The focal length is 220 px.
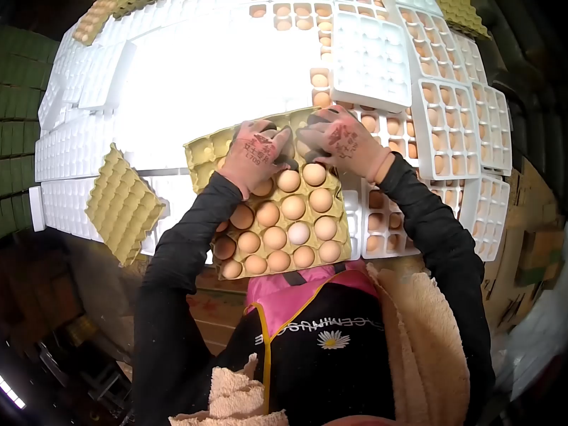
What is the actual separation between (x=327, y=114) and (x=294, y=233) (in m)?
0.217

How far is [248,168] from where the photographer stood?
292 mm

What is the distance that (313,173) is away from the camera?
1.226 feet

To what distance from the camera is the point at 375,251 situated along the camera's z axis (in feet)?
1.809

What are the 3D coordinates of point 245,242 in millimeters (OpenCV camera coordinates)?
(-74, 56, 410)

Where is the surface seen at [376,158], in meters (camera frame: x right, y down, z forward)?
(0.132, -0.076, 0.281)

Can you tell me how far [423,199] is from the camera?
26.7cm

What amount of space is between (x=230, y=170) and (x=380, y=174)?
21.2 centimetres

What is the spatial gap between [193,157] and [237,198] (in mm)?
175

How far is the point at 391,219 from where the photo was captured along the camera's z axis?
508mm

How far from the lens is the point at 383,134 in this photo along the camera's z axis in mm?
467

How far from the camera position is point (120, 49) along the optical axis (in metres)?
0.388

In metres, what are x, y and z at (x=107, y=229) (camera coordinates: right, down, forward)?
(-0.579, 0.059, 0.544)

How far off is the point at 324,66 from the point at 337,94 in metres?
0.097

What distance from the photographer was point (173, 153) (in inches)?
20.07

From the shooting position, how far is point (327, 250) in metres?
0.393
